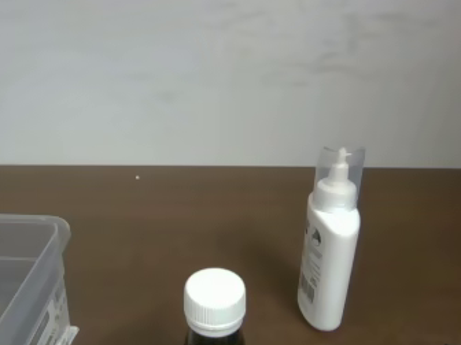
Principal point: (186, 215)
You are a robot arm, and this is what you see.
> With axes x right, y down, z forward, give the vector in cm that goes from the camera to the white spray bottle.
9.7, 1.8, 29.8
